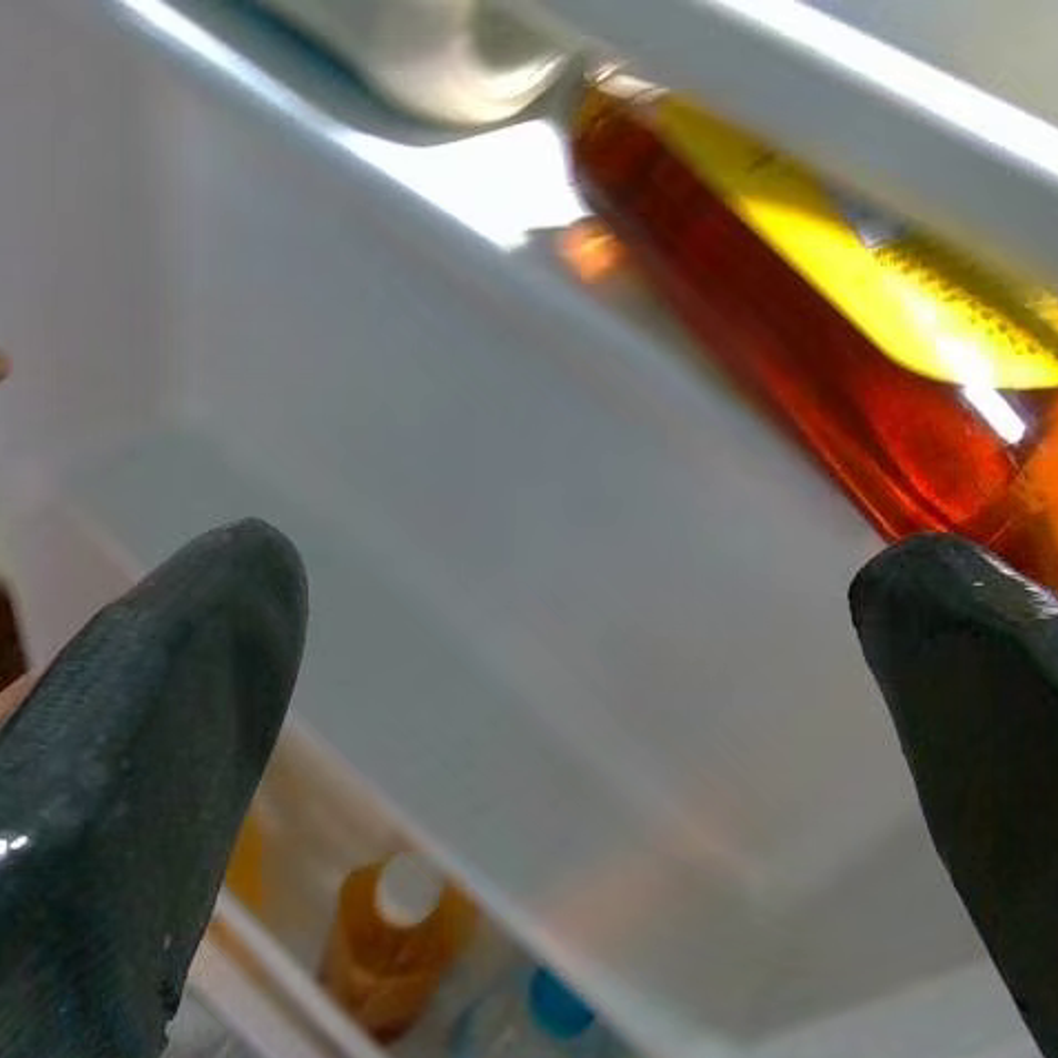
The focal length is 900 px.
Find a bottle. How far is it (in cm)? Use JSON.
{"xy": [404, 921], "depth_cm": 41.8}
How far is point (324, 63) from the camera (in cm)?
16.6
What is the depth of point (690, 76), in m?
0.115
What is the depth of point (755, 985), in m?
0.287
